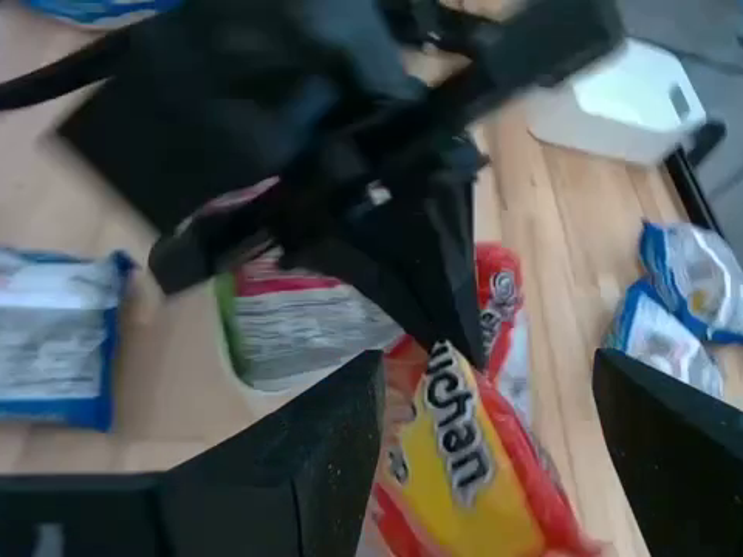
The left/right gap between the gripper fingers and the blue-white packet @ (37,296) measures 9.5 in to the left.
The along-axis distance from the fingertips to the blue-white packet @ (37,296) works out to 6.4 in.
